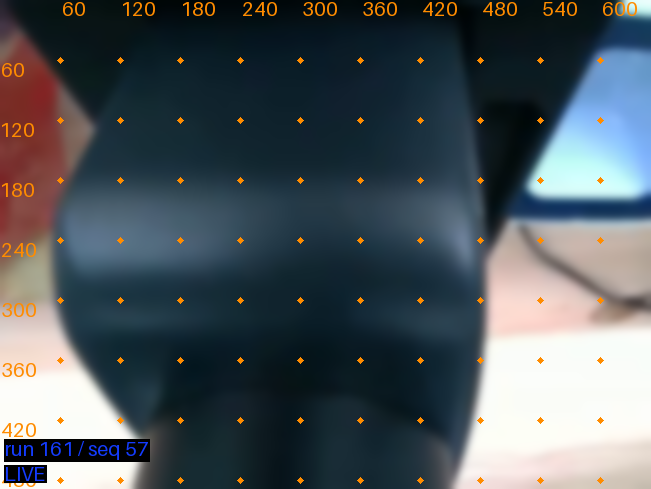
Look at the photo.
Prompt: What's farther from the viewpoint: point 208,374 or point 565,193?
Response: point 565,193

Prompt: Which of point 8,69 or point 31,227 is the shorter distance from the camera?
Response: point 8,69

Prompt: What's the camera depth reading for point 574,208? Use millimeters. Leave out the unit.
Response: 234

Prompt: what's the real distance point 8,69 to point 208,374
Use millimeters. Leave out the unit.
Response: 179

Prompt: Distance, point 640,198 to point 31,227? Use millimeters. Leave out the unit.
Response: 247

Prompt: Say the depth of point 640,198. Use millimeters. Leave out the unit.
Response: 233

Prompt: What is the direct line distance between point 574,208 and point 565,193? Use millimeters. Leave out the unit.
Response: 9

